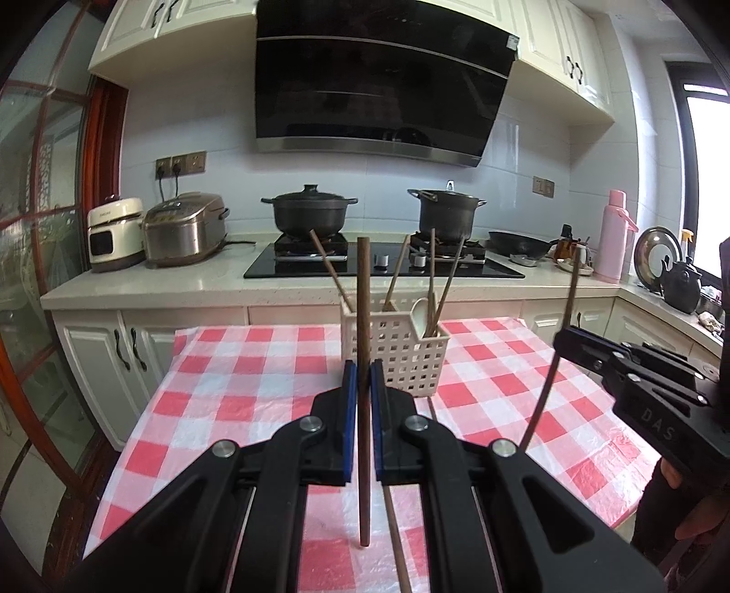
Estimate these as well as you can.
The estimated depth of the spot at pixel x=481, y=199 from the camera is 120 centimeters.
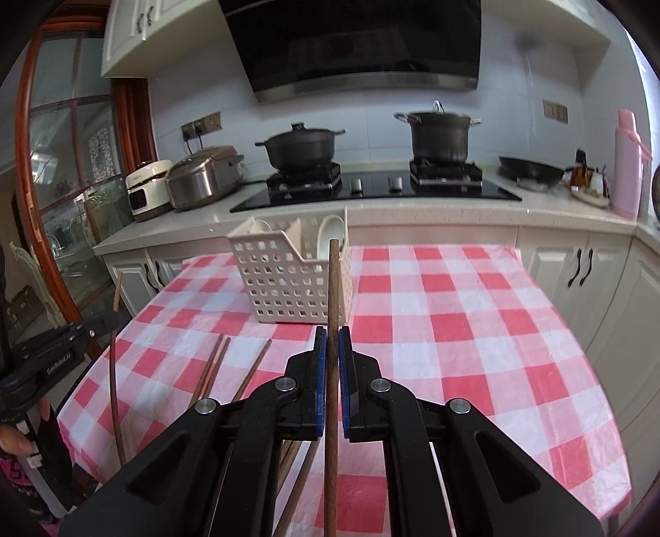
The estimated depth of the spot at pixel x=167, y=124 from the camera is 101 centimeters.
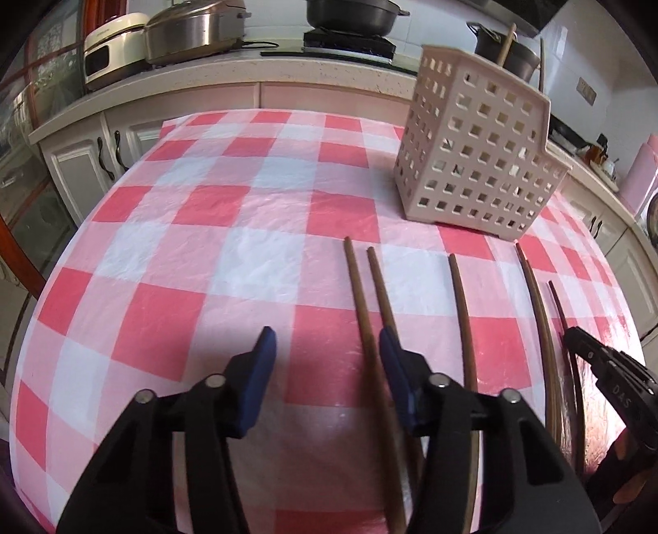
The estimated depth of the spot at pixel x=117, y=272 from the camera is 14 centimeters.
